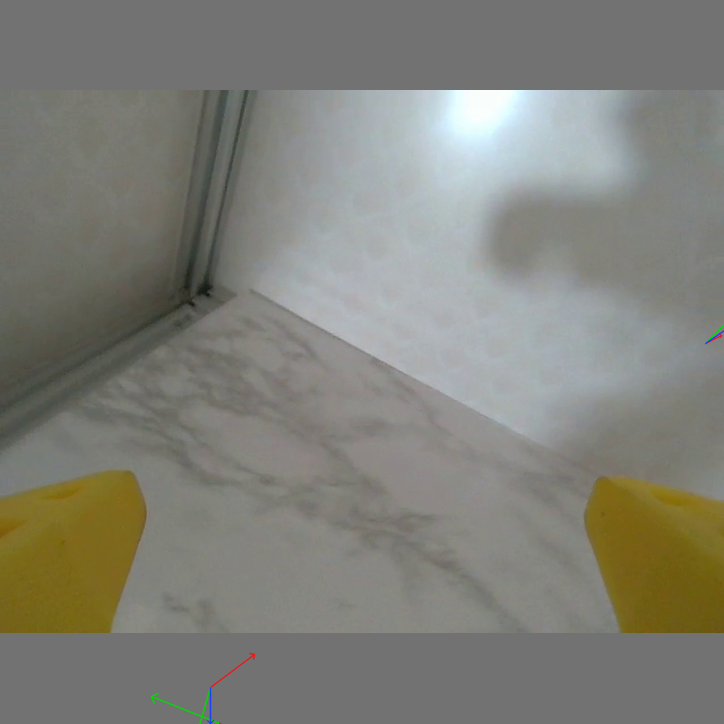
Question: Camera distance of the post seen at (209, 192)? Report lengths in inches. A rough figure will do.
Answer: 18 inches.

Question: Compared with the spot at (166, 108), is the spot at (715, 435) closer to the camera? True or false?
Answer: False.

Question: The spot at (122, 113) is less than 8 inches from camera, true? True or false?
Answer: False.

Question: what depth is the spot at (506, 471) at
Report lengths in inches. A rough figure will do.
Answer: 18 inches.

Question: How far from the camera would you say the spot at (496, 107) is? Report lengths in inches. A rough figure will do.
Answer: 15 inches.

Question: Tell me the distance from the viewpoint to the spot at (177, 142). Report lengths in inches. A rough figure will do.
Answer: 16 inches.

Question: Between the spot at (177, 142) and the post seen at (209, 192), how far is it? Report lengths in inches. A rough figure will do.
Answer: 3 inches.

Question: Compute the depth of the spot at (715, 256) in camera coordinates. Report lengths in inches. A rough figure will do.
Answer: 15 inches.

